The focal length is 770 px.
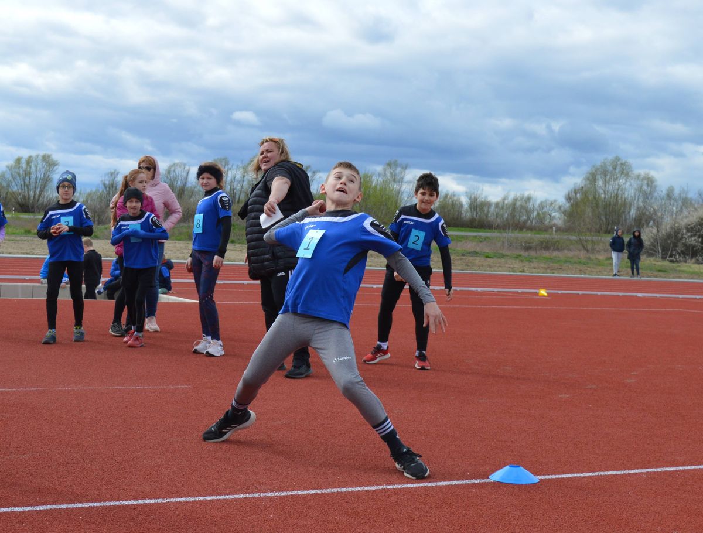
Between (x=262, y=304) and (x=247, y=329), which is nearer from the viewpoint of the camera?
(x=262, y=304)

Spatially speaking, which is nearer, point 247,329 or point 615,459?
point 615,459

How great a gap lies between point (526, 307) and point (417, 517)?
13.3 meters

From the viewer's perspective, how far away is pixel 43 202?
248ft

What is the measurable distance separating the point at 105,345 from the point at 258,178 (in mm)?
2736

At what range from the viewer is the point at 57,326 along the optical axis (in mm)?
10016

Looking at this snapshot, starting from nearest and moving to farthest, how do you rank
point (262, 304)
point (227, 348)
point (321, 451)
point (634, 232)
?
point (321, 451) → point (262, 304) → point (227, 348) → point (634, 232)

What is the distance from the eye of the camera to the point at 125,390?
633cm

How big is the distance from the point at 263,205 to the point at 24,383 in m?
2.52

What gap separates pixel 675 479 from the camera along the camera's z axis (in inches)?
179

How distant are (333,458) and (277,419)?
100 centimetres

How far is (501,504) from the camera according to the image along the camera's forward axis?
394cm

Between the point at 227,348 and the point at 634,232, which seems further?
the point at 634,232

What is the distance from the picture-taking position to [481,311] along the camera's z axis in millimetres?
15055

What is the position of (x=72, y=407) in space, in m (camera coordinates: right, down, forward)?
(-2.05, 1.04, 5.69)

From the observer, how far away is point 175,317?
11.5 meters

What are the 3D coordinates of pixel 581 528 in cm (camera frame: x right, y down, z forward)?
(109, 125, 367)

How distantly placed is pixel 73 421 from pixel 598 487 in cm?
342

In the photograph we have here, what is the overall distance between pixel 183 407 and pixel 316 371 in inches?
76.9

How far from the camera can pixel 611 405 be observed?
6660 mm

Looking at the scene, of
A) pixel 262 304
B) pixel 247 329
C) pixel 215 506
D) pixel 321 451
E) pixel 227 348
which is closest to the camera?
pixel 215 506

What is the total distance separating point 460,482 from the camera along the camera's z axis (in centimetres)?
429

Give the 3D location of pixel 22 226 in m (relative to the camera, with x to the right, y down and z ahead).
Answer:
(-20.13, -2.42, 47.25)
